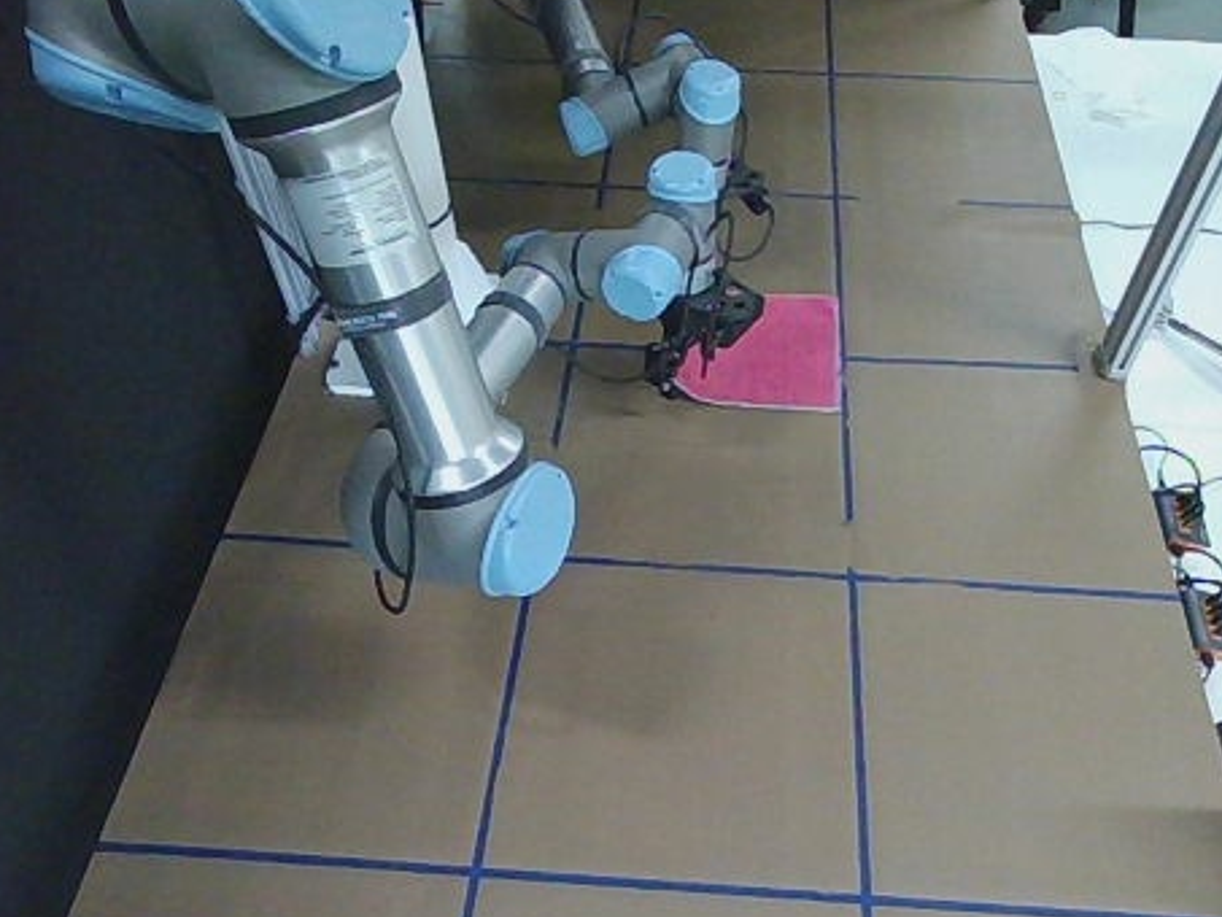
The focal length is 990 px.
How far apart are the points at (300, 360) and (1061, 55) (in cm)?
177.8
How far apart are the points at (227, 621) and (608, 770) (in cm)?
50.3
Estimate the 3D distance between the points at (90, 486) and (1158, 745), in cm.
123.8
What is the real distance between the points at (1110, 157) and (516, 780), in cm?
171.2
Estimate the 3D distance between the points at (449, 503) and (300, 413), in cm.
70.3
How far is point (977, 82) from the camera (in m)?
1.909
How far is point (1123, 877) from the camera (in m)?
1.016
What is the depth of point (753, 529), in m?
1.277
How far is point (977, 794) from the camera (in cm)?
107.0
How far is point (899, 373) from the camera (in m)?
1.447
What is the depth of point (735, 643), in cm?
118.0
